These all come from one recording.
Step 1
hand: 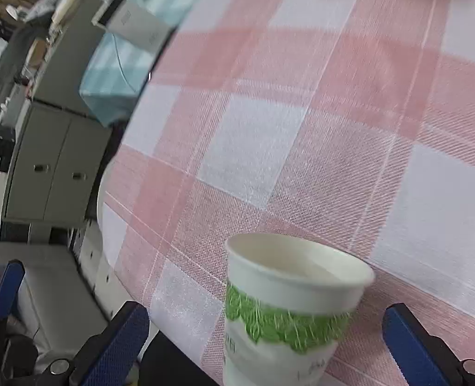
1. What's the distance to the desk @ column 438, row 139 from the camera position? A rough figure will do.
About 14 cm.
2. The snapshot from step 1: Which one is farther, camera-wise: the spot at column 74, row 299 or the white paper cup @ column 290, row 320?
The spot at column 74, row 299 is further away.
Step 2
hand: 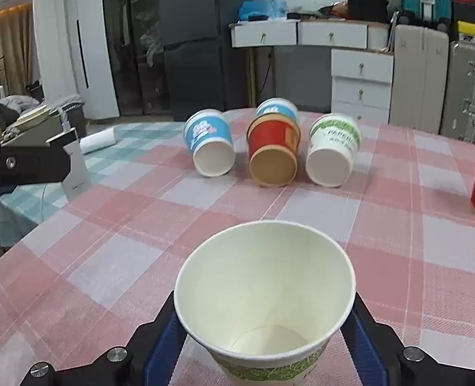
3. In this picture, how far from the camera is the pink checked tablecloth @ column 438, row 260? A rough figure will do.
The depth is 21 cm.
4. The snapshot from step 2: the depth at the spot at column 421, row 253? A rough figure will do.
I'd say 22 cm.
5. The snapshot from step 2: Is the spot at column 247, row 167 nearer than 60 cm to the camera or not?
yes
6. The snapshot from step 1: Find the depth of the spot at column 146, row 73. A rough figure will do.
Roughly 52 cm from the viewpoint.
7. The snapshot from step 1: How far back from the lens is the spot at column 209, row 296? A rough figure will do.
21 cm.
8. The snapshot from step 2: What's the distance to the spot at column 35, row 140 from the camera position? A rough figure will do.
Close to 94 cm.
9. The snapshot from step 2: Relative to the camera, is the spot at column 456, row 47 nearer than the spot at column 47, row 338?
no
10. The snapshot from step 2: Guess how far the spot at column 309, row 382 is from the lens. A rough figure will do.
About 14 cm.
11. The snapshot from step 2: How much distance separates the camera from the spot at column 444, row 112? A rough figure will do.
126 cm or so.
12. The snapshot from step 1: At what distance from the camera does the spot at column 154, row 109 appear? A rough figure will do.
That's 30 cm.
